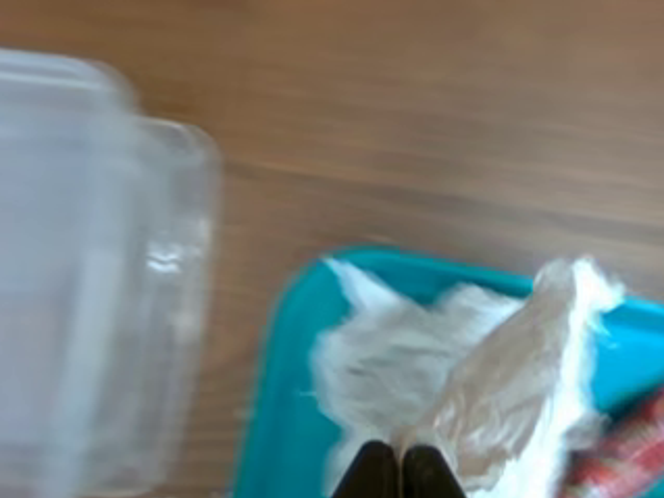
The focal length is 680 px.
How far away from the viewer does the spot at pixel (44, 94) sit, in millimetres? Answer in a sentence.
The camera is separated from the spot at pixel (44, 94) by 377 mm.
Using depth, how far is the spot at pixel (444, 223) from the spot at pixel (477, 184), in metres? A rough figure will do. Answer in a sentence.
The straight-line distance between the spot at pixel (444, 223) and the spot at pixel (477, 184) is 0.03 m.
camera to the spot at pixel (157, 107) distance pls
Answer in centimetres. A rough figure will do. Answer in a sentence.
Along the camera's viewing axis, the spot at pixel (157, 107) is 37 cm out.
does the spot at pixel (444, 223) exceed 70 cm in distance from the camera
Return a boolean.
False
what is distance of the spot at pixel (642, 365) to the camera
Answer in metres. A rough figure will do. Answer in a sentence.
From where the picture was taken, the spot at pixel (642, 365) is about 0.32 m away.
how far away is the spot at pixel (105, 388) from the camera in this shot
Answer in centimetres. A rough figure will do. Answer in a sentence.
From the viewpoint of this photo, the spot at pixel (105, 388) is 36 cm away.
